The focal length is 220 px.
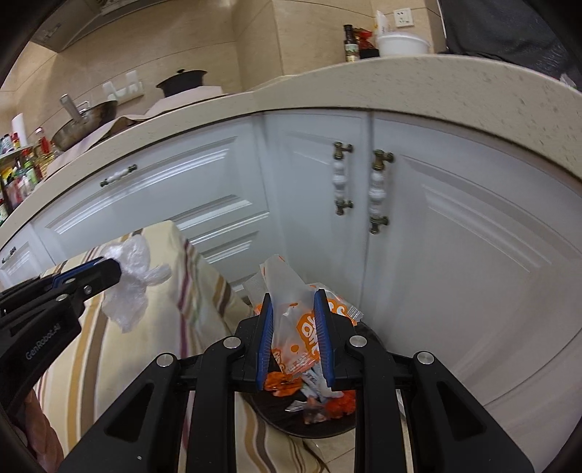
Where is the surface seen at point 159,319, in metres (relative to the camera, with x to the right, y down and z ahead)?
(-0.158, 0.088, 0.216)

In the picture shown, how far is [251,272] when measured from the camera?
81.4cm

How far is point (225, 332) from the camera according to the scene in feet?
1.219

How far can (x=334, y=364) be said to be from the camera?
0.071 m

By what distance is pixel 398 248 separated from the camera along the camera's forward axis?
29.9cm

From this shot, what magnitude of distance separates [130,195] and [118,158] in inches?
4.41

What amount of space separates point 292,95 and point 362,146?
0.174 metres

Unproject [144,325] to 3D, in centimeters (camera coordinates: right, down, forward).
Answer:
(-17.1, 9.2, 20.0)

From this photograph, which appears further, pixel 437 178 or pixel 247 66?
pixel 247 66

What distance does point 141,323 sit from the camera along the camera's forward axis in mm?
202

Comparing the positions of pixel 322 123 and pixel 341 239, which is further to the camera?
pixel 341 239

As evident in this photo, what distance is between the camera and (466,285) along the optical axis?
200 mm

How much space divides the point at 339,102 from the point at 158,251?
13.93 inches

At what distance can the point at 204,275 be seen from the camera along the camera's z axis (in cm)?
44.7

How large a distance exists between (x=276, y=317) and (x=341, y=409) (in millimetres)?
369

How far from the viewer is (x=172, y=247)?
13.22 inches

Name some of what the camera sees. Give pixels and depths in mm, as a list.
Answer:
- bin (320, 418): 342 mm

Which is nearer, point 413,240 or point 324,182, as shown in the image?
point 413,240
